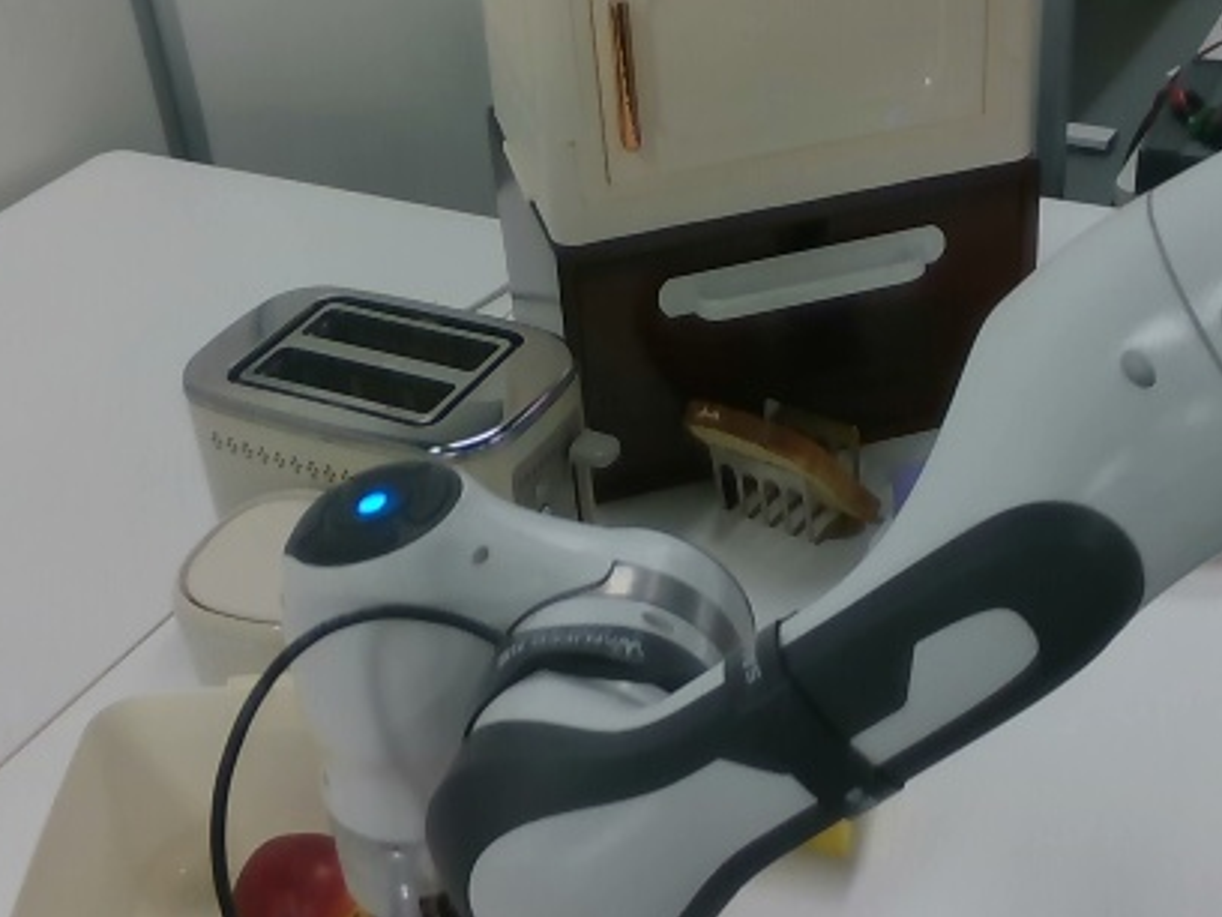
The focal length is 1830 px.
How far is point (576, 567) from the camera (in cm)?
66.7
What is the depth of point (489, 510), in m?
0.673
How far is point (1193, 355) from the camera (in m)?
0.536
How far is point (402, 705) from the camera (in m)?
0.670
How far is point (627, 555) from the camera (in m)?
0.679
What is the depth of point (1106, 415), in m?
0.543
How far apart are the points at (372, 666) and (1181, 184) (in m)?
0.326
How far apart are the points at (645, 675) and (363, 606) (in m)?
0.106
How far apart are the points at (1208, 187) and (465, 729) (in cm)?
33.1
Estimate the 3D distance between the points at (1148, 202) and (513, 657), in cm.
26.8
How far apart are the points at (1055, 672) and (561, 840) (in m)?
0.163
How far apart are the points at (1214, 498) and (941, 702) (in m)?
0.102
